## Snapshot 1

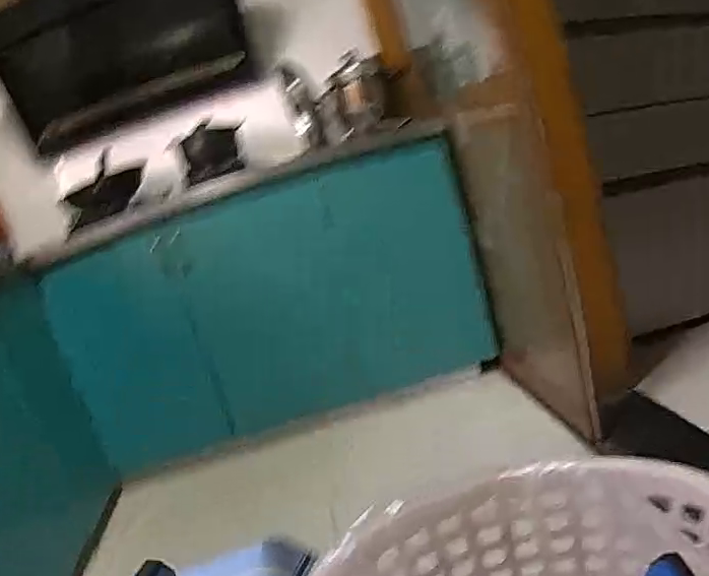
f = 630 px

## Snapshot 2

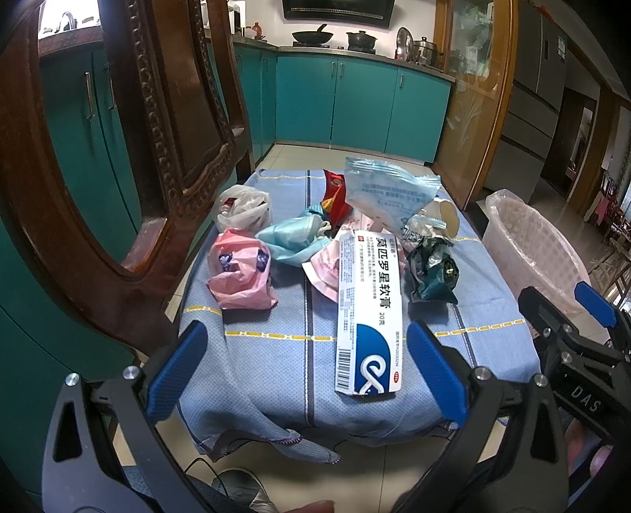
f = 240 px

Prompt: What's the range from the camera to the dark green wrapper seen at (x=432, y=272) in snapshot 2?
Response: 0.23 meters

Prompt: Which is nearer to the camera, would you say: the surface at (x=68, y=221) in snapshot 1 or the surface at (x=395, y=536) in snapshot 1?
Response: the surface at (x=395, y=536) in snapshot 1

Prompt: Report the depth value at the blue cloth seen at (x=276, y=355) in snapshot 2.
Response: 0.21 meters

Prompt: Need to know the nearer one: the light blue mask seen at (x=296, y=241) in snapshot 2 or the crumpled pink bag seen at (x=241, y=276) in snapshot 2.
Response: the crumpled pink bag

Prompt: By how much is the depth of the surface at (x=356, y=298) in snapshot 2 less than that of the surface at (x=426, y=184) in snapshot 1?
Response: 1.68 meters

